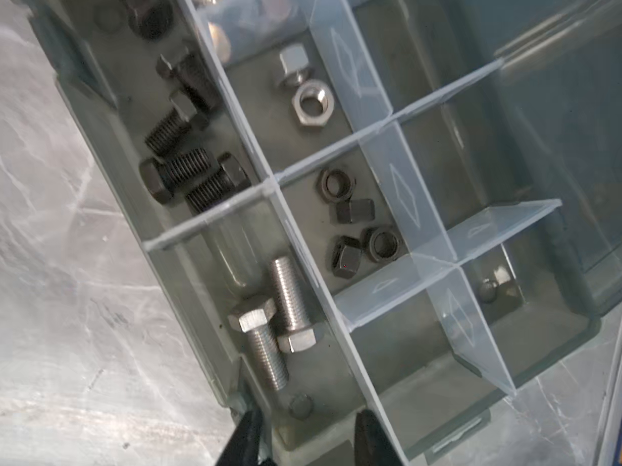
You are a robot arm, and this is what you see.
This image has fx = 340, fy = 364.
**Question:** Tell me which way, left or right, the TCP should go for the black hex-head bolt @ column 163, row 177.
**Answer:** Left

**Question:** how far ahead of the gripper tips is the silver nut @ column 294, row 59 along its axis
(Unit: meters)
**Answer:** 0.138 meters

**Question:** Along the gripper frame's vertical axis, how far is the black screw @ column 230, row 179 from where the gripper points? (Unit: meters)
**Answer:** Up 0.030 meters

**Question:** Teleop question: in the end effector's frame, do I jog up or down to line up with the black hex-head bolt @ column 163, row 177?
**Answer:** Up

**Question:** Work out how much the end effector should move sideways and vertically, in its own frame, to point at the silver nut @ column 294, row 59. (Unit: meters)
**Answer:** Left 0.005 meters, up 0.084 meters

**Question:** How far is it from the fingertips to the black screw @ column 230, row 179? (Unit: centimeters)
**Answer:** 12.5 centimeters

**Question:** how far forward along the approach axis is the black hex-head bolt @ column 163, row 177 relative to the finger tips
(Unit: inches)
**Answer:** 4.3 inches

